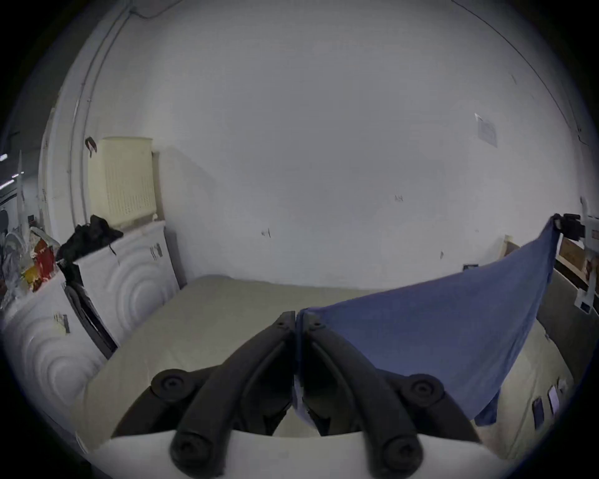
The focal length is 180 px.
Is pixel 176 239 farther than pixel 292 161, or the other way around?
pixel 176 239

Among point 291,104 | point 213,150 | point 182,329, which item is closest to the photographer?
point 182,329

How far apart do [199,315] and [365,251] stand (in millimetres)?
816

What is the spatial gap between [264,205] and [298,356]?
79.6cm

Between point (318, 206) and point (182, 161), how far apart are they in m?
0.810

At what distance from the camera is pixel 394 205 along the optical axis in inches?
29.49

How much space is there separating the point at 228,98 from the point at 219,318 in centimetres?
104.0

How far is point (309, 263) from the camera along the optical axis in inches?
35.15

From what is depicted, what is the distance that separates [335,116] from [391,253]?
710 millimetres

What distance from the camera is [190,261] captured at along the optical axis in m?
1.002

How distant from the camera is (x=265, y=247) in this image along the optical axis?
89.8 centimetres

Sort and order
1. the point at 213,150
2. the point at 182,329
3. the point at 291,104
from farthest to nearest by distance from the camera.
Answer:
the point at 213,150 → the point at 291,104 → the point at 182,329

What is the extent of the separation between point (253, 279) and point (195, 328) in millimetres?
443

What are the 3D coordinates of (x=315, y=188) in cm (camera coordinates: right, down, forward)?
(7.1, -23.4, 77.4)

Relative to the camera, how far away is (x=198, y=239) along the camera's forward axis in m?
0.942

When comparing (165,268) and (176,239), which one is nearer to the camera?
(165,268)

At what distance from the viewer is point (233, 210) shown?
85.6cm

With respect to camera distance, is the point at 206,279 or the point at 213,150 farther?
the point at 206,279

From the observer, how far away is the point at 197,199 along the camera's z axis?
86.3 centimetres

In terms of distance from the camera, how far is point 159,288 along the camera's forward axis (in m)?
0.758

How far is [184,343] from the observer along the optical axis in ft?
1.566

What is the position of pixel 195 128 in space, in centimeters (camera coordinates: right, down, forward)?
(-56.5, -60.6, 73.0)

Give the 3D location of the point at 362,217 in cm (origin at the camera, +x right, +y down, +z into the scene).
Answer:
(28.9, -10.5, 78.8)
